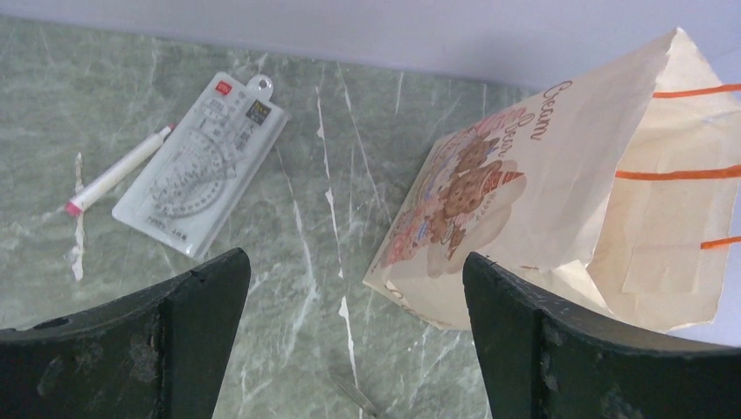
Operator: Does the paper bag located at [579, 188] appear somewhere other than left of the photo's centre?
A) yes
B) no
Robot: A) yes
Operator: Is the paper bag located at [579, 188] closer to the image's right edge than to its left edge?
A) no
B) yes
Robot: B) yes
